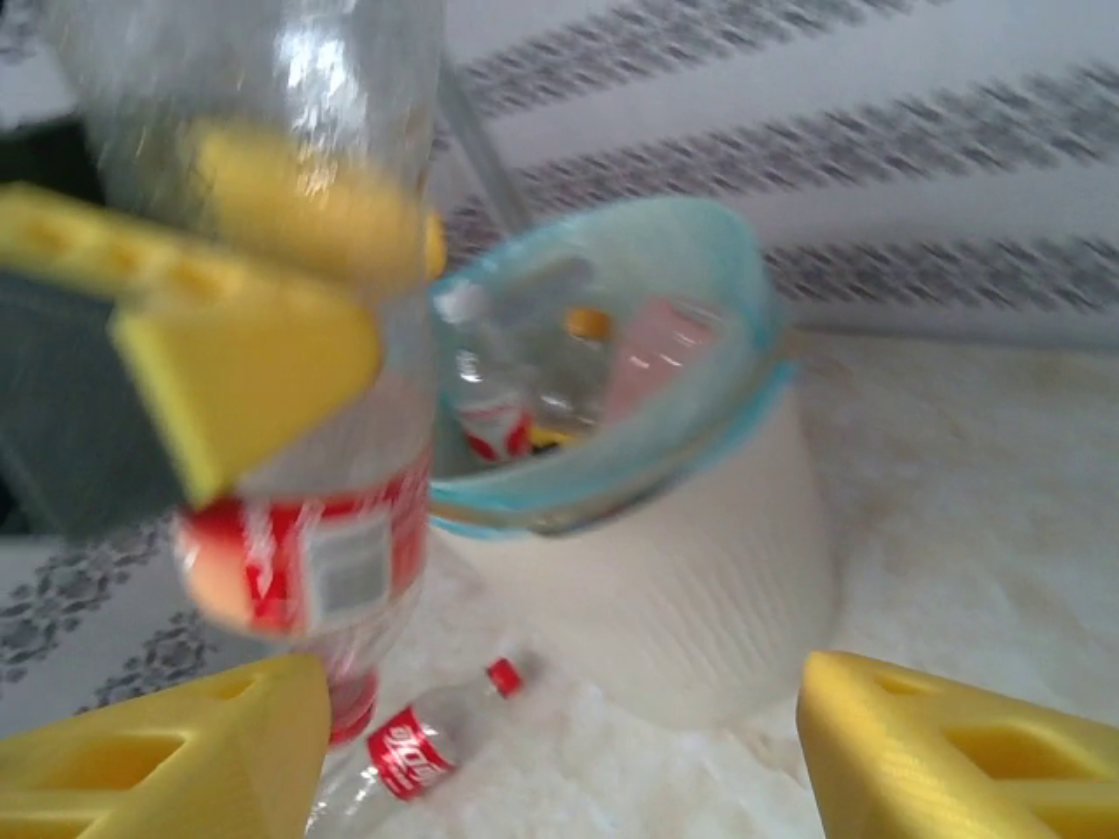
Filling the blank in 'the red cap at pixel 502,673 is to the ___ of the patterned wall strip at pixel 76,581', which word makes it true, left or right?
=> Right
In the image, which direction should the patterned wall strip be nudged to increase its distance from the red cap at pixel 502,673, left or right?
=> Left
